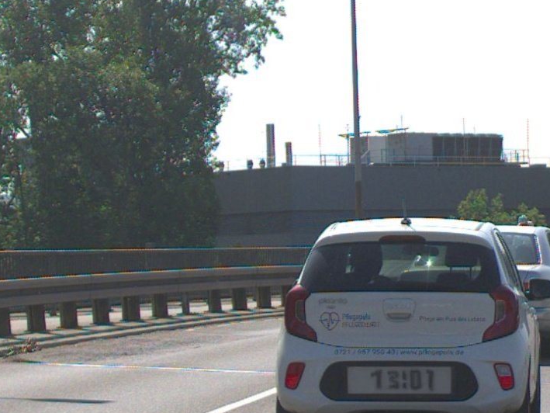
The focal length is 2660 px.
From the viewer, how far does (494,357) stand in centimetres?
1579

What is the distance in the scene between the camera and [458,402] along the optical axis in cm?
1581

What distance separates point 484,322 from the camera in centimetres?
1585

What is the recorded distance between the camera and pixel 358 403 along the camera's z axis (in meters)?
15.8

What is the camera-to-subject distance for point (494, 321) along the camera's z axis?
15.8 metres

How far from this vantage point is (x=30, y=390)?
21.7 meters

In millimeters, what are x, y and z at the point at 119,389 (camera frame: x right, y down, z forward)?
(-1281, 1494, 21925)

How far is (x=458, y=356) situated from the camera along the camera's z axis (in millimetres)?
15806

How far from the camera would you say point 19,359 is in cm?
2665

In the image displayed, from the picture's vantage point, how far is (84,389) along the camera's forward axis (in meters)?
21.9

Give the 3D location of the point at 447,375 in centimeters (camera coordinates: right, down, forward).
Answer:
(103, 100, 1581)
